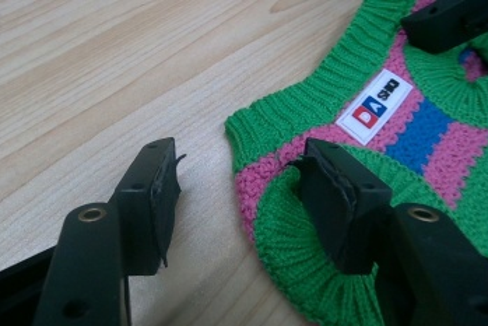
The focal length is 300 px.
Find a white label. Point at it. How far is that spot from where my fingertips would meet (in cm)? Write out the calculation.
Where the fingertips would meet: at (244, 188), depth: about 11.4 cm
White label: at (369, 112), depth: about 11.2 cm
Forward = object depth - fingertip depth = 11.2 - 11.4 = -0.2 cm
Right of the fingertips: about 4.6 cm
Down from the fingertips: about -2.8 cm
Distance = sqrt(forward^2 + right^2 + down^2) = sqrt((-0.2)^2 + 4.6^2 + (-2.8)^2) = 5.4 cm
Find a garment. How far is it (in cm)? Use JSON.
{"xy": [439, 153], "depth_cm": 10.5}
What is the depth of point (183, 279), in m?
0.097
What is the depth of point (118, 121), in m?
0.122
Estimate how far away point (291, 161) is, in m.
0.099
